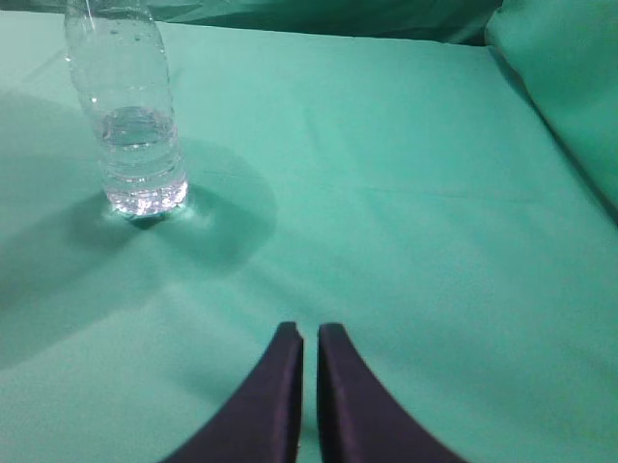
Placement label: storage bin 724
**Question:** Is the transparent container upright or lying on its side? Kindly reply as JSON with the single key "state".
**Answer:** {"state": "upright"}

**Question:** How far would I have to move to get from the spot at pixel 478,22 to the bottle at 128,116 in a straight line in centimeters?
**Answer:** 52.4

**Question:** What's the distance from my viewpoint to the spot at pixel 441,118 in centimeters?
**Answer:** 47.3

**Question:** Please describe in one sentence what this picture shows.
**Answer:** The picture shows a clear plastic bottle on a green surface, with two dark gripper fingers visible at the bottom edge.

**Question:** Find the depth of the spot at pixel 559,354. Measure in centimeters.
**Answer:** 26.7

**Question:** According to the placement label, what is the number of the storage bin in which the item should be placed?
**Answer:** The item should be placed in storage bin 724.

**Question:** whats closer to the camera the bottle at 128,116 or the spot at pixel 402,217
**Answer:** bottle at 128,116

